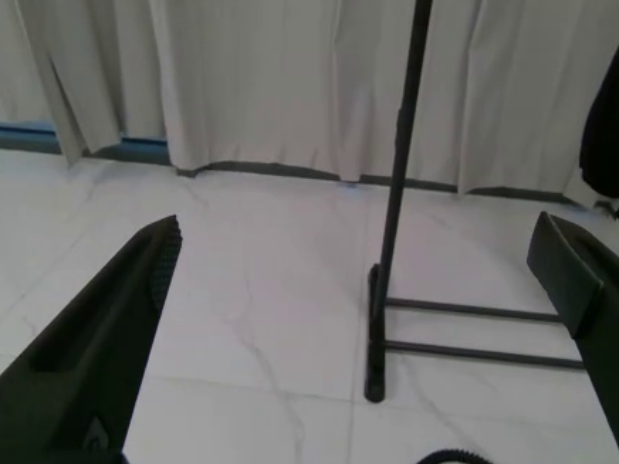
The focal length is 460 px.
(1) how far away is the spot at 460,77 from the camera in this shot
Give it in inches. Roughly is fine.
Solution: Approximately 58 inches.
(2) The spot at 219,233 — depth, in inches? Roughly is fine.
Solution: It's roughly 54 inches from the lens.
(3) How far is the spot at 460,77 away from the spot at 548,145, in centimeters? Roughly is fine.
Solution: Roughly 39 centimeters.
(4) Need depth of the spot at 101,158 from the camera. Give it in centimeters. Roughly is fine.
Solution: Looks like 172 centimeters.
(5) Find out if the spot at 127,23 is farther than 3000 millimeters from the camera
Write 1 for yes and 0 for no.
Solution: 0
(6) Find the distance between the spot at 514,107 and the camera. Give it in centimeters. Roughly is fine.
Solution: 150 centimeters.
